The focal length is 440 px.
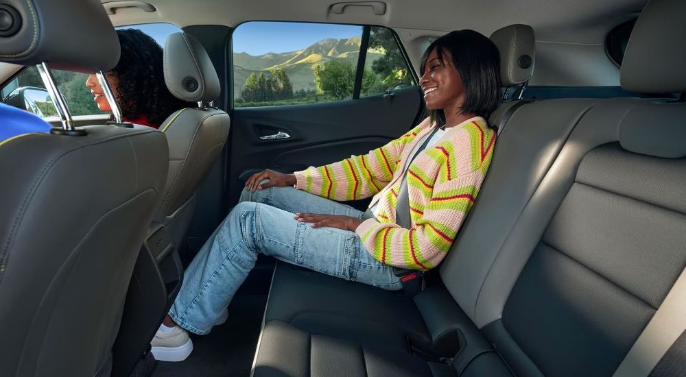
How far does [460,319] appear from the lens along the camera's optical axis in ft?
4.17

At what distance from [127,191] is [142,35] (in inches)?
48.1

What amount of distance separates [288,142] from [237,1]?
2.53ft

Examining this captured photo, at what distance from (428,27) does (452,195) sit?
1301 millimetres

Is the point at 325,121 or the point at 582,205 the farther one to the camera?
the point at 325,121

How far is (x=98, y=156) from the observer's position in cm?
69

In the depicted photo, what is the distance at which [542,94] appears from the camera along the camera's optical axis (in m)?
2.38

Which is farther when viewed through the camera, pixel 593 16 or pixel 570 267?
pixel 593 16

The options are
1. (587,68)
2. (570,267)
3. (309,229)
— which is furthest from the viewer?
(587,68)

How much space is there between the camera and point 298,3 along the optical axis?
2113 mm

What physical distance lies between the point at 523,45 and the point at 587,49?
1.03 meters

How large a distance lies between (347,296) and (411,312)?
206 mm

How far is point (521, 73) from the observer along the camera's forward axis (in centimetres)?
149

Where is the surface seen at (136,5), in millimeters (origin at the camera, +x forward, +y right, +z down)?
(1988, -931, -823)

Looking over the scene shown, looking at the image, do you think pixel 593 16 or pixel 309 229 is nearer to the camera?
pixel 309 229

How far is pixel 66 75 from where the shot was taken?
5.74 ft

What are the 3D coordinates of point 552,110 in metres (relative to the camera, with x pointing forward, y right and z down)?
(1.20, 0.57, -0.21)

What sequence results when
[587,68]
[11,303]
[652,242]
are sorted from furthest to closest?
[587,68]
[652,242]
[11,303]

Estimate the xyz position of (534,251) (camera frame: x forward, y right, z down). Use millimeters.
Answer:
(1069, 464, 154)

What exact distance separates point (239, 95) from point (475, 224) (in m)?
1.64

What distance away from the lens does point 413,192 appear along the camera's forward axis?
148 centimetres

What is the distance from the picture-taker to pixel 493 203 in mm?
1228

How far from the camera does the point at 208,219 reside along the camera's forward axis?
2.34 meters
